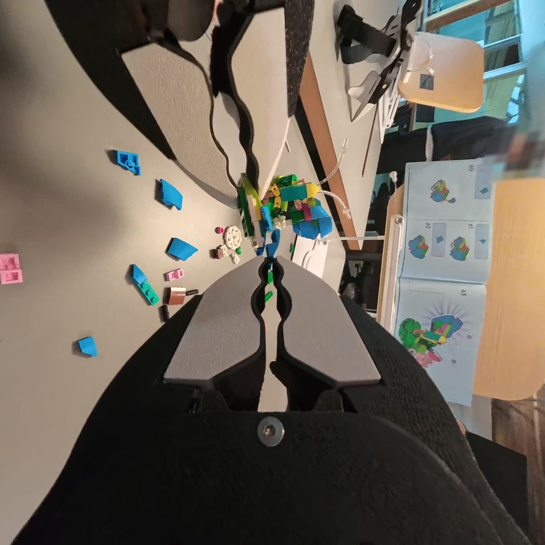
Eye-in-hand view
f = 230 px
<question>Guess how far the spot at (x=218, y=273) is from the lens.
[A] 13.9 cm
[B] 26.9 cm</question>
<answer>B</answer>
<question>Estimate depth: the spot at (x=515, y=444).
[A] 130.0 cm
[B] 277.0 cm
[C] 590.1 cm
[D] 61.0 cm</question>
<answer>B</answer>
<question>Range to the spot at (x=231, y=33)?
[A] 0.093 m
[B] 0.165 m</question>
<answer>A</answer>
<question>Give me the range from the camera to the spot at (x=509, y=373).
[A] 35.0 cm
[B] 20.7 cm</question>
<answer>A</answer>
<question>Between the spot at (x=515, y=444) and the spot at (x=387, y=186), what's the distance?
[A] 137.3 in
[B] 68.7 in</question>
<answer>A</answer>
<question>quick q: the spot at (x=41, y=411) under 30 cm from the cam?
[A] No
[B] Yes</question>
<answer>B</answer>
